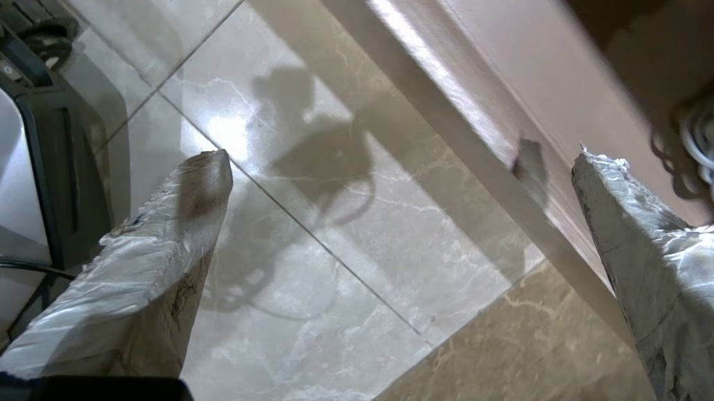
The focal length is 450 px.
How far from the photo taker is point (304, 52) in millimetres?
561

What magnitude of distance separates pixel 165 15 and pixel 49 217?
0.285 metres

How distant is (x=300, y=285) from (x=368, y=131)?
0.252 m

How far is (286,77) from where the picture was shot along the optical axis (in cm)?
56.8

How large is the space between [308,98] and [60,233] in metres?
0.316

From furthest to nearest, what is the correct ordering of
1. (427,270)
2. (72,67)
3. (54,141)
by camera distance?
(427,270), (72,67), (54,141)

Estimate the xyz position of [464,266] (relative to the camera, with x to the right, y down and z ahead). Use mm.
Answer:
(165, 102, 680)

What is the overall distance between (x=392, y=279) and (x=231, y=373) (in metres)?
0.300

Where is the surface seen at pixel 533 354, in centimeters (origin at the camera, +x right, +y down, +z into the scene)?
(23.5, 20.5, 58.3)

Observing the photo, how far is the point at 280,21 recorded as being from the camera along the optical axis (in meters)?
0.547

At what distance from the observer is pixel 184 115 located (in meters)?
0.577

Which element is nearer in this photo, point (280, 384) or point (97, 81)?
point (97, 81)

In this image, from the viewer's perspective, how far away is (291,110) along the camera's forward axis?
0.583 m

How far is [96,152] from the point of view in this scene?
23.19 inches

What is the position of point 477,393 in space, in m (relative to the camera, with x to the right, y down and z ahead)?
(0.167, 0.266, 0.608)

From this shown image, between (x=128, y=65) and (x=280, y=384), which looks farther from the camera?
(x=280, y=384)

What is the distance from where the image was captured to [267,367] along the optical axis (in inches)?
28.17

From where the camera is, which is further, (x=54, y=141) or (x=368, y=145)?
(x=368, y=145)

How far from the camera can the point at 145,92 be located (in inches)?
22.23

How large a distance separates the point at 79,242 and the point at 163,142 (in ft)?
0.634

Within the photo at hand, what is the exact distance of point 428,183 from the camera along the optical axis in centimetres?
63.0

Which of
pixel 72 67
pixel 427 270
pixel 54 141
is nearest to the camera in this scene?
pixel 54 141

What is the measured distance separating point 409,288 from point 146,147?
1.390 feet
